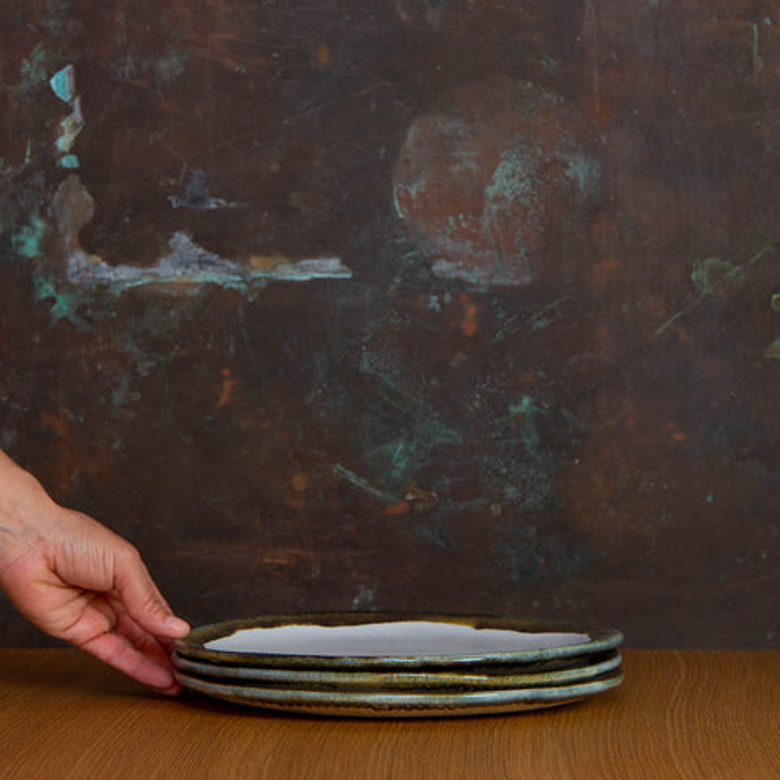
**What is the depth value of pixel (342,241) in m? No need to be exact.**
1.4 meters

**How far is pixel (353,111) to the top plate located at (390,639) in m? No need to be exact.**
0.5 meters

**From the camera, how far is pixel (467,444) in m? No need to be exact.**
1.4 meters

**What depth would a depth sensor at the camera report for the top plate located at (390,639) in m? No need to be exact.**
1.2 meters

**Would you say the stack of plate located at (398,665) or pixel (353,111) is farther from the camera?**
Pixel (353,111)

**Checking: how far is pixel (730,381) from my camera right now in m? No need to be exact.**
1.4 meters

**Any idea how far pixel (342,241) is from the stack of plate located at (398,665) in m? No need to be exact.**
0.5 meters

